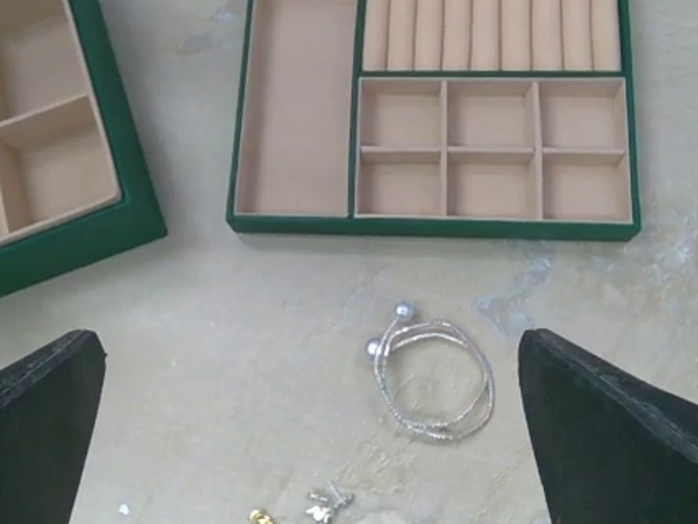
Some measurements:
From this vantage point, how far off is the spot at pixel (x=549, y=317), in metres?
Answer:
0.381 m
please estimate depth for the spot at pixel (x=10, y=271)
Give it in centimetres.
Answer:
37.4 cm
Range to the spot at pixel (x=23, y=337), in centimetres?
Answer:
39.8 cm
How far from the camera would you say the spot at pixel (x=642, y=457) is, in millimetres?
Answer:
95 mm
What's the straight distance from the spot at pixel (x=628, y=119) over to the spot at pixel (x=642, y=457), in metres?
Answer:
0.325 m
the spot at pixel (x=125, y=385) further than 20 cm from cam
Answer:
Yep
